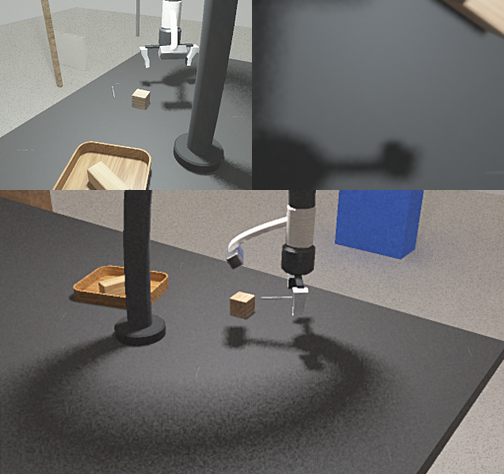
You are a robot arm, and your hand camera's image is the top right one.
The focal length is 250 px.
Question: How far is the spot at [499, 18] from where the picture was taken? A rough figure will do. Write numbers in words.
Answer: Ten centimetres.

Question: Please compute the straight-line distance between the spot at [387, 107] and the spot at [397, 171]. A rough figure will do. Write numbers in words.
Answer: Five centimetres.

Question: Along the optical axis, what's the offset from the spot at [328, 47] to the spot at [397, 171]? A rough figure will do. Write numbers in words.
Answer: Five centimetres.

